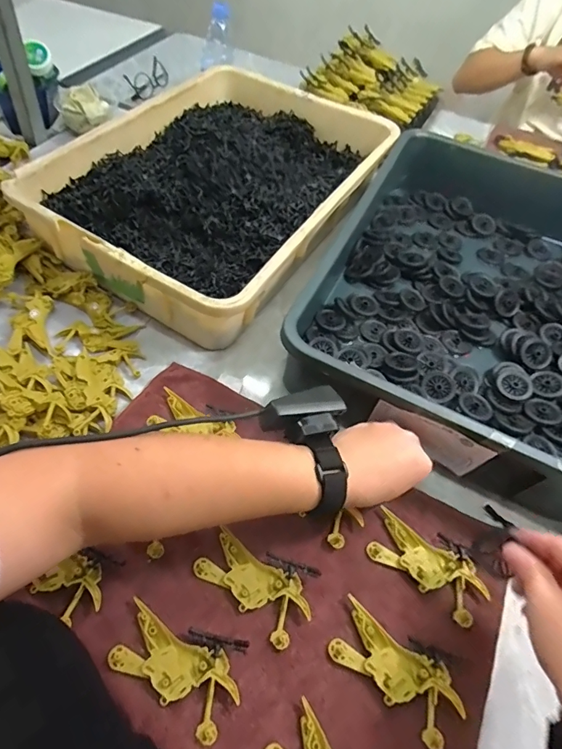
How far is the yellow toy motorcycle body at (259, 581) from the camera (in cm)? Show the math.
Endpoints: (219, 534), (311, 619)
Actual size ≈ 11.0 cm
Size in pixels = sqrt((311 - 219)^2 + (619 - 534)^2) = 125 px
Focal length ≈ 430 px
Depth = focal length * actual size / size in pixels = 430 * 11.0 / 125 = 37.8 cm
